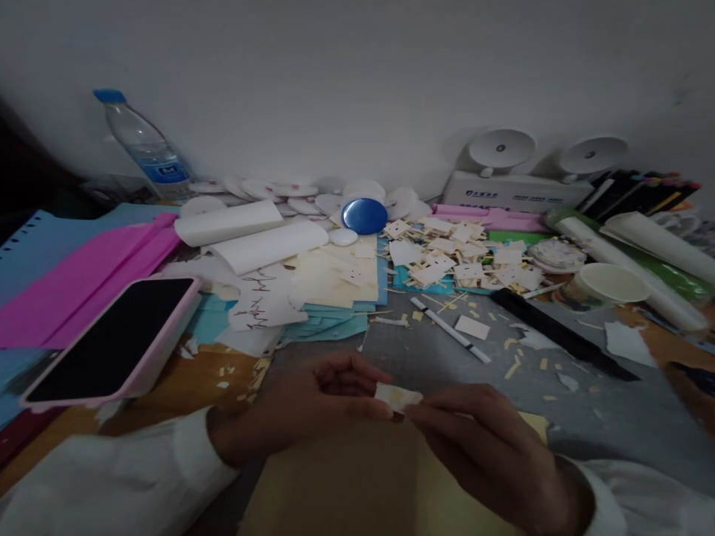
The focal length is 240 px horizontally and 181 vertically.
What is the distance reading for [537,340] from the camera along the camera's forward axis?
0.281m

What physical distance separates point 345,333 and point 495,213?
39.0 centimetres

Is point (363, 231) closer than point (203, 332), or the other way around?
point (203, 332)

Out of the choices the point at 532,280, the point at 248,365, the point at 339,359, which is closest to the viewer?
the point at 339,359

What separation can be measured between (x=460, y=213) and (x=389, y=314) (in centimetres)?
30.0

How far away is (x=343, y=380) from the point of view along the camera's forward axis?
21.3cm

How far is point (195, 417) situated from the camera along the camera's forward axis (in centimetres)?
19.5

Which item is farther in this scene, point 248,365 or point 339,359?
point 248,365

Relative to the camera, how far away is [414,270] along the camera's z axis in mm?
346

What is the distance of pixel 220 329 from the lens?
0.305m

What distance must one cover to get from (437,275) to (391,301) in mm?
83

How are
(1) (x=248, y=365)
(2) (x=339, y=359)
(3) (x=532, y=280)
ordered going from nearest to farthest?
(2) (x=339, y=359) < (1) (x=248, y=365) < (3) (x=532, y=280)

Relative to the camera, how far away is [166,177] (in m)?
0.435

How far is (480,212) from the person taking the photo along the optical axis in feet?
1.426

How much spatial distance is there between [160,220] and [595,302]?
66.9 cm

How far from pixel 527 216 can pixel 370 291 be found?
0.361 metres

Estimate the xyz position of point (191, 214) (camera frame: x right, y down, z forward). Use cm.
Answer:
(-28.3, -12.2, 42.5)

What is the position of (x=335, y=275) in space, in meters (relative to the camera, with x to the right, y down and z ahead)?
(-0.030, 0.014, 0.345)

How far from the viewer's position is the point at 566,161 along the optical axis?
1.133ft

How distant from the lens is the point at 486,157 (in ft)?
1.188

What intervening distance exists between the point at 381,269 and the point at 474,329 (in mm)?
164

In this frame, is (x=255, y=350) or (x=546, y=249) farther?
(x=546, y=249)

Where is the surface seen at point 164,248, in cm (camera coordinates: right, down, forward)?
(-29.4, -4.0, 38.3)
